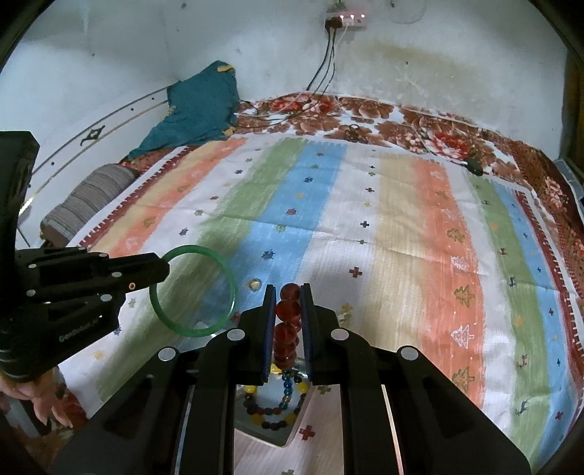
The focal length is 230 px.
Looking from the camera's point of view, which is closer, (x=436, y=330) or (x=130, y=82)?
(x=436, y=330)

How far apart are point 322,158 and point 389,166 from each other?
0.597 feet

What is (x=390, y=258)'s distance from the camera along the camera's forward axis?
333 mm

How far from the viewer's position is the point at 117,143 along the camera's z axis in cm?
75.4

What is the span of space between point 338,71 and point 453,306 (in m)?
0.930

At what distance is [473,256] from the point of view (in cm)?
31.7

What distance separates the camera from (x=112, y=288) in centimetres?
9.7

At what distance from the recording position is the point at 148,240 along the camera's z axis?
1.347 ft

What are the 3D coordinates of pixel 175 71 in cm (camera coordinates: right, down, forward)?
(-68.7, -98.8, 91.2)

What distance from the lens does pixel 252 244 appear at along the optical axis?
1.263ft

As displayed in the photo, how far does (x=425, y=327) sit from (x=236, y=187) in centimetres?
47.6

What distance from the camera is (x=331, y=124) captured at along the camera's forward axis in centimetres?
74.2

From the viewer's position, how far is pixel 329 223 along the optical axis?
40.4cm

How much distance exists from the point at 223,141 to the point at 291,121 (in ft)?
0.876

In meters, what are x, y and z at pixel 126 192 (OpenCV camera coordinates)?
(-0.545, -0.155, 0.584)

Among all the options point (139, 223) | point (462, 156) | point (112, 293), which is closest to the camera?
point (112, 293)

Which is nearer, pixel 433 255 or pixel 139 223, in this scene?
pixel 433 255
